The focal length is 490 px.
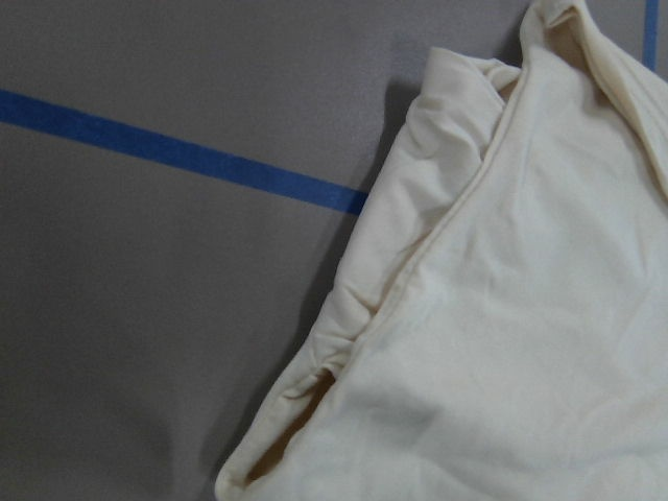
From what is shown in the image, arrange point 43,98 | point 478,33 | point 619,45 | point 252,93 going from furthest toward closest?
point 619,45 > point 478,33 > point 252,93 > point 43,98

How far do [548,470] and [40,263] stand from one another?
0.652ft

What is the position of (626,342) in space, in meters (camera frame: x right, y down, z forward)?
(0.134, 0.041, 0.222)

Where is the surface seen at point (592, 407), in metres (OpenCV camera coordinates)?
(0.110, 0.066, 0.206)

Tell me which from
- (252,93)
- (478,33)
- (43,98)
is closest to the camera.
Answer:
(43,98)

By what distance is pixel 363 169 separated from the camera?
7.63 inches

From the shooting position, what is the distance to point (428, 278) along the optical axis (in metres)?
0.177

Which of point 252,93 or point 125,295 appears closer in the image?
point 125,295

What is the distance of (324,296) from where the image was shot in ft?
0.600

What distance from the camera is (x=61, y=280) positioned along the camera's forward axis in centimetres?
15.2

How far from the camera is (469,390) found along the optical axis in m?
0.182

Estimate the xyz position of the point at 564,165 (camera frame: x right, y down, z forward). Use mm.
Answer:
(104, -40, 220)

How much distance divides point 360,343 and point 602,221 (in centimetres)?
13.8

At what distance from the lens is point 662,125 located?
0.251m

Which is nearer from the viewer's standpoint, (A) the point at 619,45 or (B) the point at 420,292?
(B) the point at 420,292

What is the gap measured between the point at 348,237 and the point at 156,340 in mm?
79

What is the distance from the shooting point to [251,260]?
174mm

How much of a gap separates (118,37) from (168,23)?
0.059 feet

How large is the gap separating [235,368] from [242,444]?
0.082 ft

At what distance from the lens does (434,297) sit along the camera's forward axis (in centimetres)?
18.0

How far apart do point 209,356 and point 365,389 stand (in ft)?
0.179

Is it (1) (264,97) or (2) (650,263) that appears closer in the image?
(1) (264,97)

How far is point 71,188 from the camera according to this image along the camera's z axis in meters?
0.155
